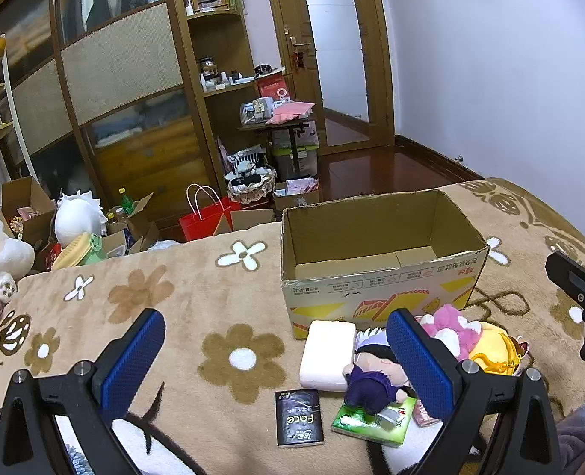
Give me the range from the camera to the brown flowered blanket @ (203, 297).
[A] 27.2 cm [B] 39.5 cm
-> [B] 39.5 cm
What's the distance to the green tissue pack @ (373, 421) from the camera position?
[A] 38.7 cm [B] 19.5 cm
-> [B] 19.5 cm
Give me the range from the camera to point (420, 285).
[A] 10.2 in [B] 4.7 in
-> [A] 10.2 in
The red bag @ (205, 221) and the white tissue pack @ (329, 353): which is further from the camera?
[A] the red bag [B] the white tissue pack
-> [A] the red bag
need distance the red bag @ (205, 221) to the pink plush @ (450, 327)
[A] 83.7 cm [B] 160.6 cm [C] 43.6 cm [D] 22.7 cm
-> [A] 83.7 cm
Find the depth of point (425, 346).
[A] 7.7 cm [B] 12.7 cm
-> [A] 7.7 cm
